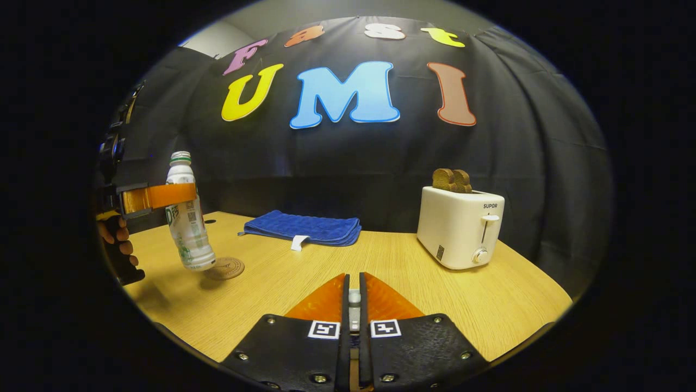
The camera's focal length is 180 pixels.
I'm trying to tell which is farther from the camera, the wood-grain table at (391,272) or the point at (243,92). The point at (243,92)
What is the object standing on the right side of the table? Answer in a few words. a white toaster
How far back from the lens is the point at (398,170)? About 19.6 inches
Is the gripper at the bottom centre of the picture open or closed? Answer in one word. closed
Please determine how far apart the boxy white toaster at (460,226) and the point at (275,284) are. About 13.3 inches
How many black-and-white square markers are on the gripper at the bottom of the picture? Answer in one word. two
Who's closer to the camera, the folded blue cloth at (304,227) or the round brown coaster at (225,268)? The round brown coaster
